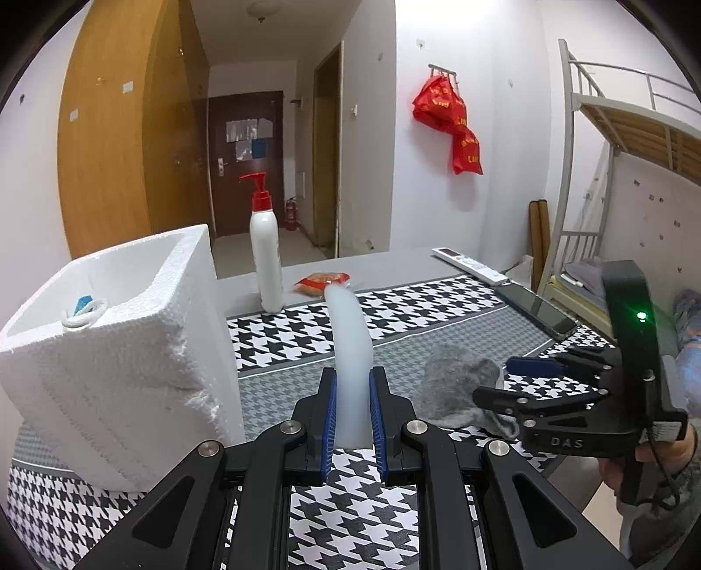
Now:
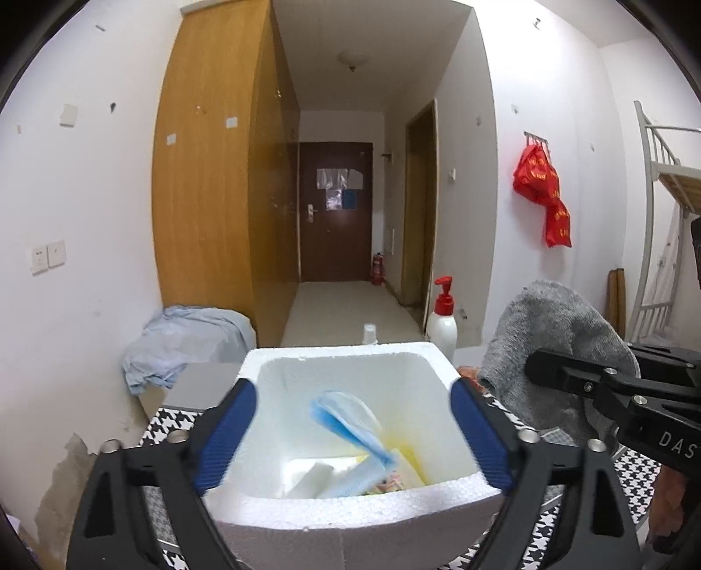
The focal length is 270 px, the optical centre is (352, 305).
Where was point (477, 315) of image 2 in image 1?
[383, 245]
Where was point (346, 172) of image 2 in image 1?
[255, 123]
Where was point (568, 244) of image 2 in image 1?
[479, 171]
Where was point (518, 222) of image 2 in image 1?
[419, 150]
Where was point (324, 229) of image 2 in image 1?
[235, 181]
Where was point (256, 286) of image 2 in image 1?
hidden
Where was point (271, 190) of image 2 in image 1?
[173, 147]
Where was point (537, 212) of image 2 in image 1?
[441, 140]
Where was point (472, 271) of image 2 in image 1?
[374, 201]
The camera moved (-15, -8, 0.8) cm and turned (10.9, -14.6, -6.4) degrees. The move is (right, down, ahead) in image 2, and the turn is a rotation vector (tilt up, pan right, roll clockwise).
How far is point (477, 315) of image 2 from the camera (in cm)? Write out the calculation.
In image 1: (383, 245)
Lens distortion: too large to triangulate
Estimated depth ≈ 149.6 cm
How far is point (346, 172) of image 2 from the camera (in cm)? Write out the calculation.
In image 1: (255, 123)
Lens distortion: too large to triangulate
Estimated depth ≈ 348.8 cm
